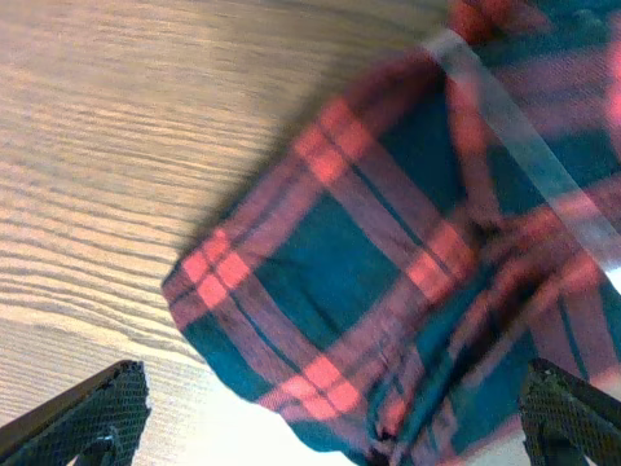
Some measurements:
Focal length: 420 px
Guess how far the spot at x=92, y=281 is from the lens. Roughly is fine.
The depth is 10 in.
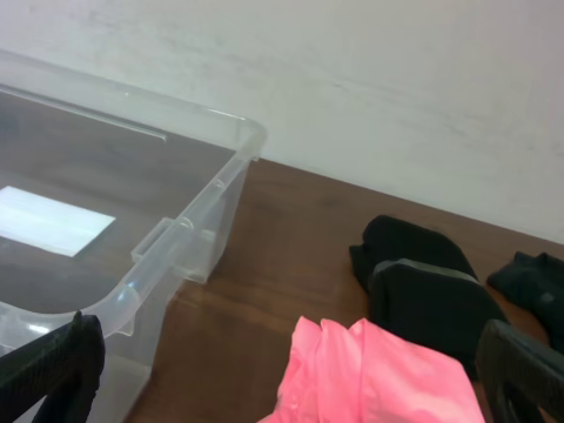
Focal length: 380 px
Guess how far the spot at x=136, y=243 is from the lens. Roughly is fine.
The depth is 15 in.
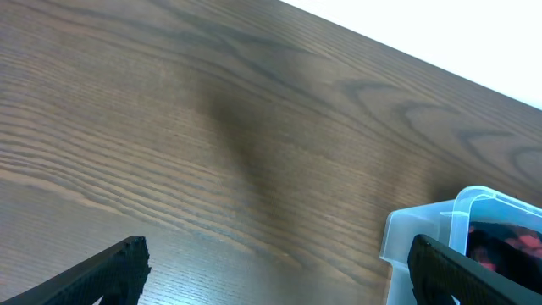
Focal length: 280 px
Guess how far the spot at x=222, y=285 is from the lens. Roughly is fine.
The depth is 12 in.
